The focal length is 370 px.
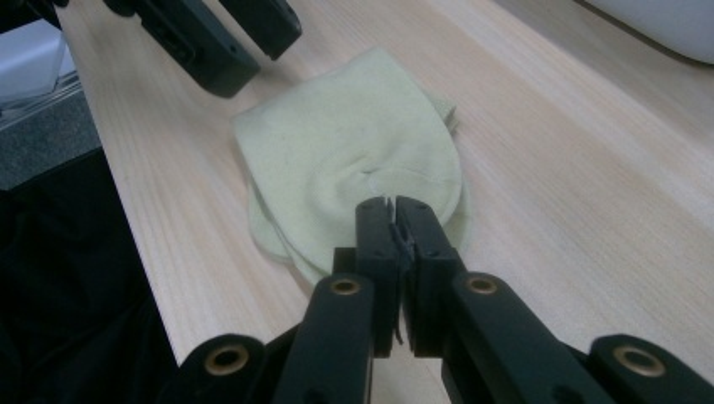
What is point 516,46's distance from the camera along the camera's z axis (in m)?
0.187

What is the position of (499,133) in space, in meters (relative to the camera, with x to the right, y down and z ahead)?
(0.064, -0.031, 0.164)

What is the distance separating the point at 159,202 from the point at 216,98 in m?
0.062

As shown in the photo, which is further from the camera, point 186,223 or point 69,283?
point 69,283

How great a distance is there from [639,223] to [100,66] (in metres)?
0.283

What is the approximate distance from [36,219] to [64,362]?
4.03 inches

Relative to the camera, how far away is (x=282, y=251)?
0.147m

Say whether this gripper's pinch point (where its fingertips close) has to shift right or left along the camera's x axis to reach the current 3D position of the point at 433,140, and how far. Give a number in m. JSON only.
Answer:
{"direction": "right", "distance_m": 0.022}

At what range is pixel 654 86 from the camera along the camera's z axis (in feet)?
0.549

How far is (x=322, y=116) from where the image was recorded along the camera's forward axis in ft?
0.521

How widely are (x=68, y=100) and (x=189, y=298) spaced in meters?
1.315

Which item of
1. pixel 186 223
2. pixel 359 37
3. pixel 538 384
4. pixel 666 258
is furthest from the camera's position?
pixel 359 37

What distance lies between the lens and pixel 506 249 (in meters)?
0.140

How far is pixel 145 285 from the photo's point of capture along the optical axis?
243 millimetres

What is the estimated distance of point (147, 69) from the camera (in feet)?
0.679

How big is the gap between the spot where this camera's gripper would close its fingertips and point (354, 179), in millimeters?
31

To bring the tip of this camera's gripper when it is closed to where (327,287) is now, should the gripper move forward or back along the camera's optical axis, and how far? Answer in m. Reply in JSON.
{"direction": "back", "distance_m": 0.050}

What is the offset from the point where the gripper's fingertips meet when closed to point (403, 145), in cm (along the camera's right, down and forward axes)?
(1.0, -2.9, 3.3)

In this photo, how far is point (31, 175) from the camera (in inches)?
39.22

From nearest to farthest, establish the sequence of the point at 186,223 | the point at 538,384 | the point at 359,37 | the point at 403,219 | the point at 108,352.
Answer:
the point at 538,384, the point at 403,219, the point at 186,223, the point at 359,37, the point at 108,352

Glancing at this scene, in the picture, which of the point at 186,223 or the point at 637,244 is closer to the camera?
the point at 637,244

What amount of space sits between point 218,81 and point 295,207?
58 millimetres

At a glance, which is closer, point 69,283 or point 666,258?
point 666,258

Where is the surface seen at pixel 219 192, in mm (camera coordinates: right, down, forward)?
(-62, -4, 165)

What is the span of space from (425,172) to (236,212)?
0.083 meters

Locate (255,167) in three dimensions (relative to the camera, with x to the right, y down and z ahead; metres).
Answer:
(-0.043, -0.014, 0.154)

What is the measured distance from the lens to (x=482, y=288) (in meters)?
0.064
